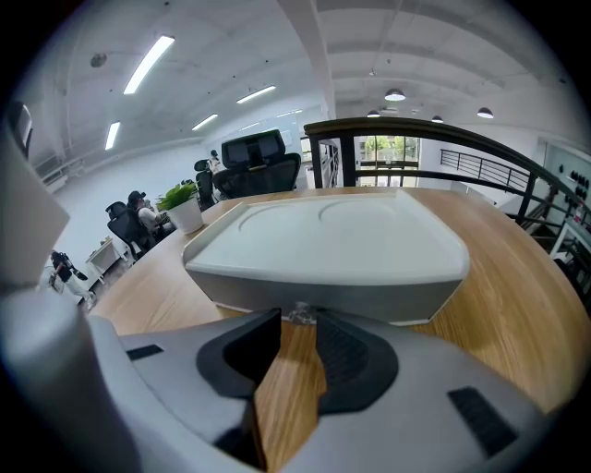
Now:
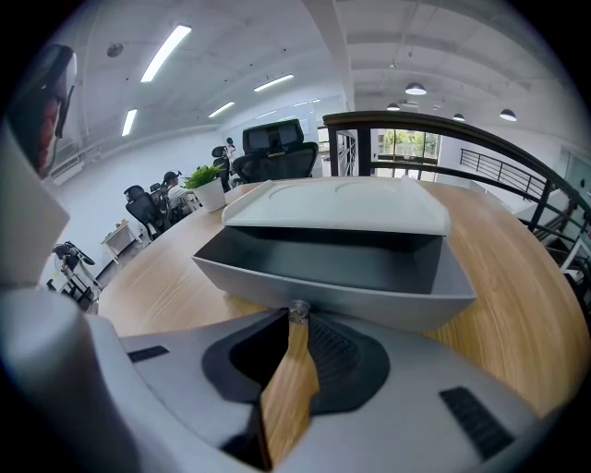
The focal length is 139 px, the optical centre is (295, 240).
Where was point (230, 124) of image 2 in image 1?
[214, 136]
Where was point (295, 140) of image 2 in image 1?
[276, 152]
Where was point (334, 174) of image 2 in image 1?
[318, 185]
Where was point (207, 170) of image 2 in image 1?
[181, 189]
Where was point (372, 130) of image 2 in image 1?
[355, 138]
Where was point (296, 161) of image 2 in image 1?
[279, 172]
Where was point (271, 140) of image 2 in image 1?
[250, 153]
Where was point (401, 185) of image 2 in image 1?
[395, 201]
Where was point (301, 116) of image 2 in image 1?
[283, 127]
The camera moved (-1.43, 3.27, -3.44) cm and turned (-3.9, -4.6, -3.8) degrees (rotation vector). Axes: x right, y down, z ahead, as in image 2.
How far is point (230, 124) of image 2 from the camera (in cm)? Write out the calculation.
In image 1: (214, 136)
Lens distortion: too large to triangulate
Depth ≈ 412.8 cm
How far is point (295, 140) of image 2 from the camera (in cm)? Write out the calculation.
In image 1: (276, 152)
Lens distortion: too large to triangulate
Depth ≈ 69.1 cm
